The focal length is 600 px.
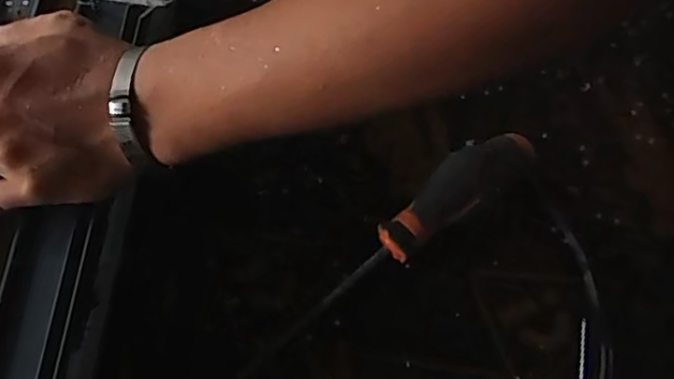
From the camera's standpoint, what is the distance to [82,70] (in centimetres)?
28.5

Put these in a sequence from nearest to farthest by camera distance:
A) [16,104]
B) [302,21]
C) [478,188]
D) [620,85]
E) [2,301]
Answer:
[302,21], [16,104], [2,301], [478,188], [620,85]

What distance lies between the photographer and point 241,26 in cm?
26.4

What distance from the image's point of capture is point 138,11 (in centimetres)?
35.9

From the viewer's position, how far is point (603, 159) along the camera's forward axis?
39.7cm

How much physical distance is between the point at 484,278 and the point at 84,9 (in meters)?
0.295

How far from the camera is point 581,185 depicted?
0.392m

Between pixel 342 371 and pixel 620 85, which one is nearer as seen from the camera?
pixel 342 371

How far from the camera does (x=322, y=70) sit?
24.2cm

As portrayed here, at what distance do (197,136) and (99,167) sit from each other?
5.8 centimetres

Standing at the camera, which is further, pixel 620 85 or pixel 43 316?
pixel 620 85

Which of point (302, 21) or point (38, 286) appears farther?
point (38, 286)

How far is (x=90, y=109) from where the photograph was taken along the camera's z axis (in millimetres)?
283

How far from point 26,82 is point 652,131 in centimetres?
37.4

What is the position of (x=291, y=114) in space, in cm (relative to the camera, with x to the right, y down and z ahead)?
(-2.0, -3.2, 25.9)

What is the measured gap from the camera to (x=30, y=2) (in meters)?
0.357

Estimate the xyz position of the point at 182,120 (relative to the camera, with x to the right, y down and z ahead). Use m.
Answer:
(-0.072, -0.033, 0.277)

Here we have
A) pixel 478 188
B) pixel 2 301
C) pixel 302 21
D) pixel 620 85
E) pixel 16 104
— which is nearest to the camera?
pixel 302 21

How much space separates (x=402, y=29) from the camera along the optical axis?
0.220 metres

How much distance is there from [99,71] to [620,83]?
1.074 ft

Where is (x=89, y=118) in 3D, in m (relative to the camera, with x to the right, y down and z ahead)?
(-0.121, -0.035, 0.285)

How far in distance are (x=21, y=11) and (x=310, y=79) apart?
0.728ft

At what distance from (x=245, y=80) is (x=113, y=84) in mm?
72
